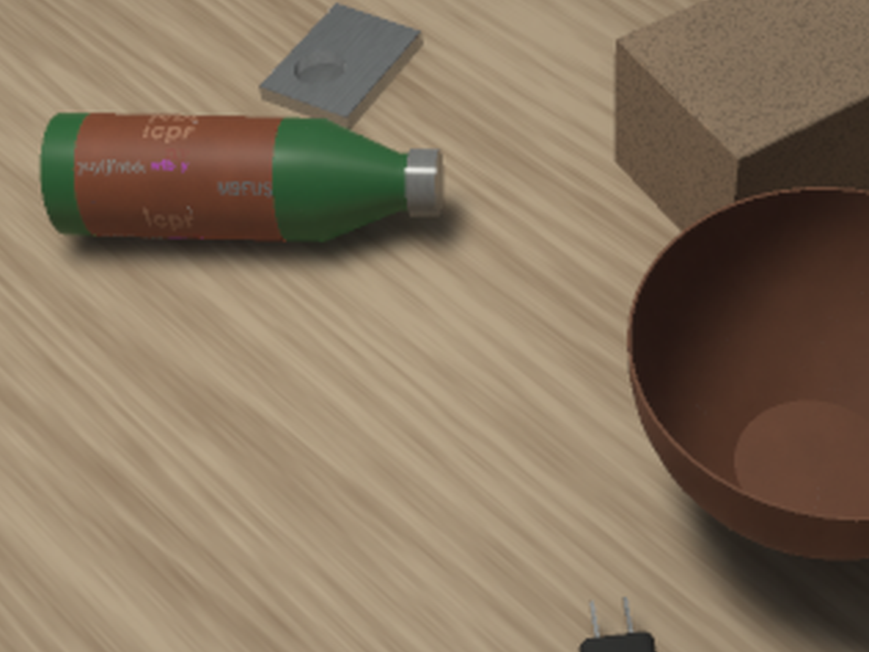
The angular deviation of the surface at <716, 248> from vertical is 10°.
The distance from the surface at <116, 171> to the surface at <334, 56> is 15 cm.
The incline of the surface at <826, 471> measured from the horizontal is 0°.
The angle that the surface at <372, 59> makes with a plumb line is 89°.
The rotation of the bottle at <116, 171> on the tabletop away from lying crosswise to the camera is 6°.
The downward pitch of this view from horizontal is 50°.
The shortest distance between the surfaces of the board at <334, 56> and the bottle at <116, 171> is 4 cm.
